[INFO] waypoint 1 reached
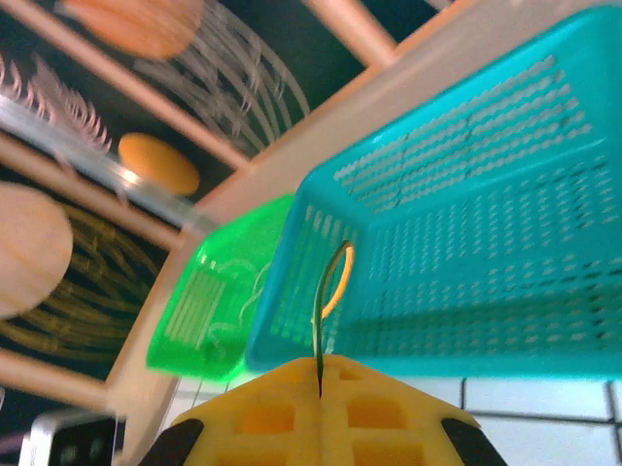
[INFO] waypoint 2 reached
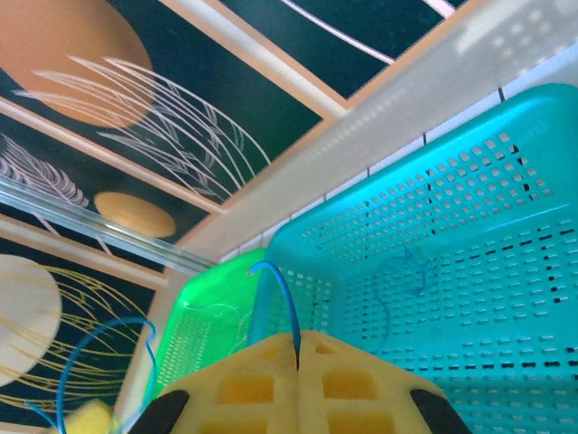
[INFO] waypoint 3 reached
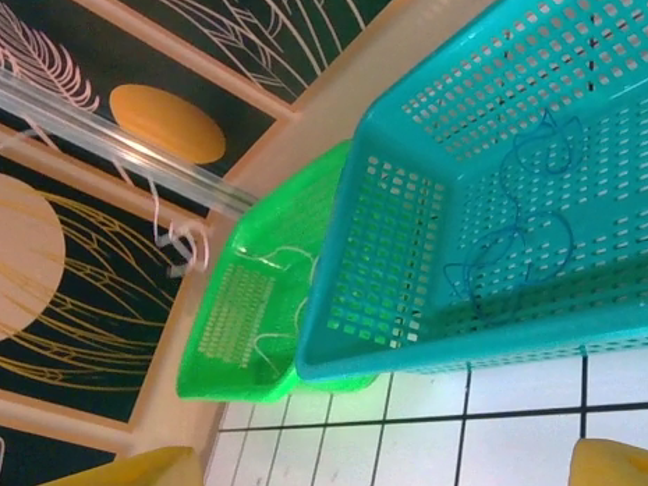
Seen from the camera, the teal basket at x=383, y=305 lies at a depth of 45.1 cm.
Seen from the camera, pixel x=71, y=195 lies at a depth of 87.4 cm.
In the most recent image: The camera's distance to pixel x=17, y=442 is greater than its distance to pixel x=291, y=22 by 11.2 cm.
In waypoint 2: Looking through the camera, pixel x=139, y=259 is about 86.6 cm away.
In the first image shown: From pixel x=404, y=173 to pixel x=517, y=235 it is 13.9 cm.
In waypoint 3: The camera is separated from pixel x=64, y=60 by 79.4 cm.
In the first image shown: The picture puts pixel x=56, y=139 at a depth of 77.8 cm.
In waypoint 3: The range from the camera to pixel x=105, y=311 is 84.9 cm.
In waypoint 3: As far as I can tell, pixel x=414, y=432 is 42.7 cm from the camera.
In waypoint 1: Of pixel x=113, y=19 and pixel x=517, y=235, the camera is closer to pixel x=517, y=235.
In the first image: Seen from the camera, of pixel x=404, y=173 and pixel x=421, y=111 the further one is pixel x=404, y=173.
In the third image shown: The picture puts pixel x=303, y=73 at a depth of 69.7 cm.
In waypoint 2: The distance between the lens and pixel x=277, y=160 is 56.7 cm.
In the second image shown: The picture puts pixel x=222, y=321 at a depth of 72.4 cm.
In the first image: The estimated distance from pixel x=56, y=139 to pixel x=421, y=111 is 75.3 cm.
